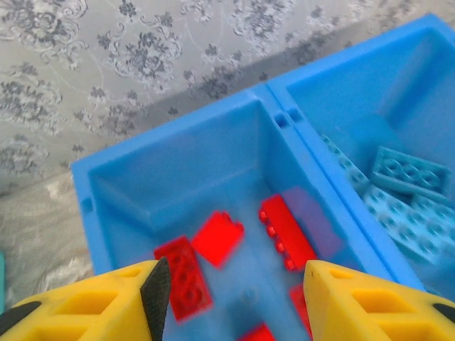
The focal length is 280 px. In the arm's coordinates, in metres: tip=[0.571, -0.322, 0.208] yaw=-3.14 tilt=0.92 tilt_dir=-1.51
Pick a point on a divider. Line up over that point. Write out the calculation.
Divider: at (306, 163)
Spot straight below the gripper: (249, 299)
Gap right in the image ≈ 0.041 m
Gap up in the image ≈ 0.075 m
Image right, in the arm's axes = (cos(yaw), sin(yaw)) = (cos(-3.14), sin(-3.14)) = (-1.000, -0.002)
Image up, in the arm's axes = (-sin(yaw), cos(yaw)) = (0.002, -1.000)
Move = gap right · image right + gap up · image up = 0.041 · (-1.000, -0.002) + 0.075 · (0.002, -1.000) = (-0.041, -0.075) m
Target = tip + move = (0.571, -0.322) + (-0.041, -0.075) = (0.530, -0.397) m
Length of the move = √((-0.041)² + (-0.075)²) = 0.085 m
Already lined up (within 0.02 m)? 0.085 ≥ 0.02, so no
